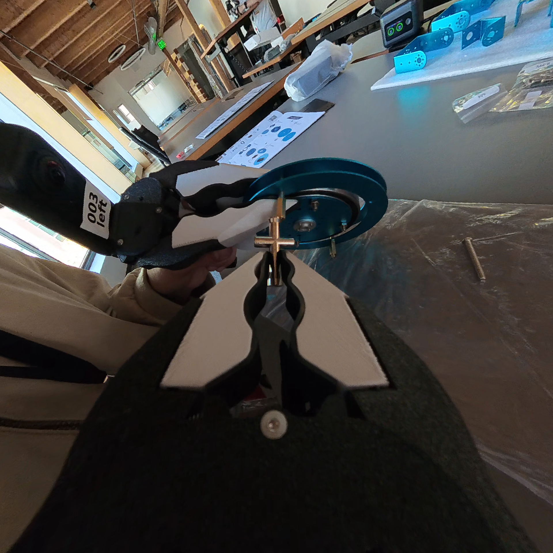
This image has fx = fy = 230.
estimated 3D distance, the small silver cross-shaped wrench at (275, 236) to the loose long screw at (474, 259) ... 5.7 inches.
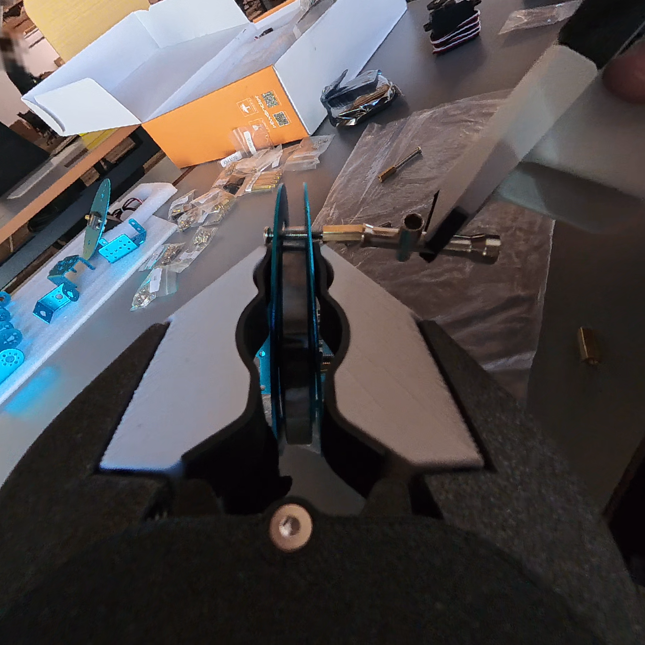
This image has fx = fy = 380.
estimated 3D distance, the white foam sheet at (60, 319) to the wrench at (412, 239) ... 18.0 inches.
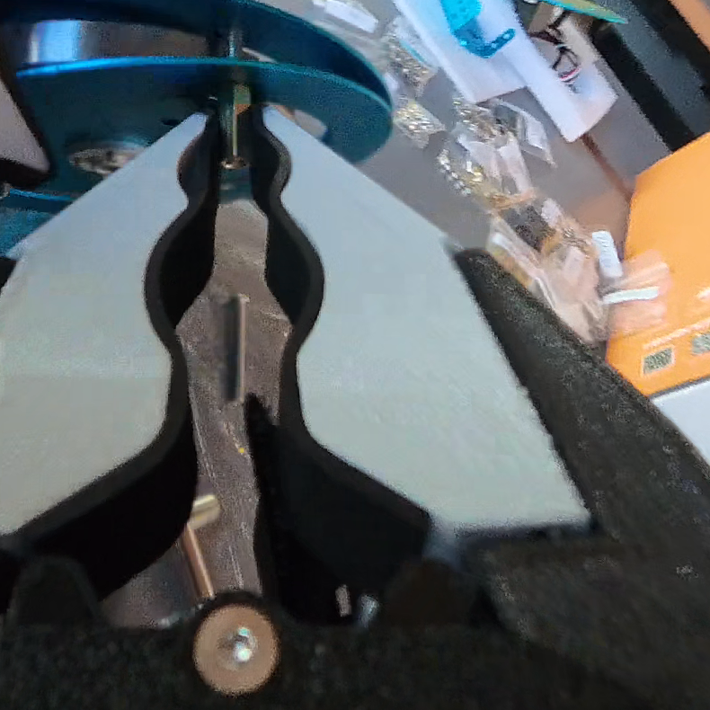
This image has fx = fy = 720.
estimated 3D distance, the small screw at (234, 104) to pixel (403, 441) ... 3.1 inches.
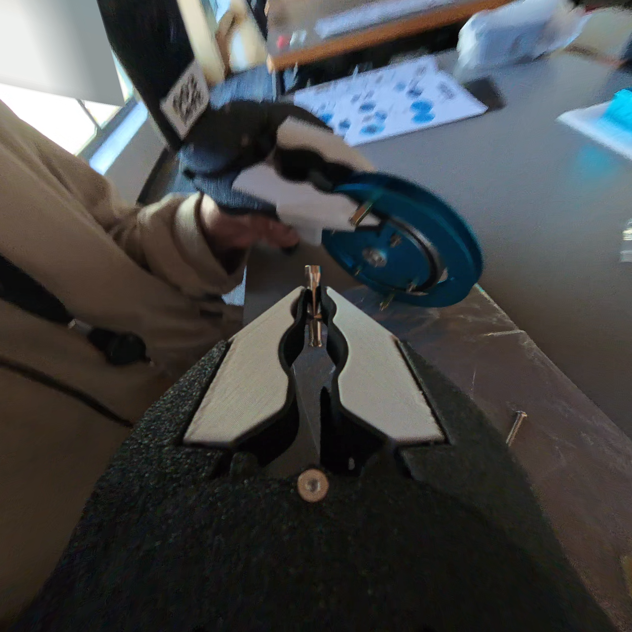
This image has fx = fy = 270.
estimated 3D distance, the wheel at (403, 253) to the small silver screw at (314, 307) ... 2.9 inches.
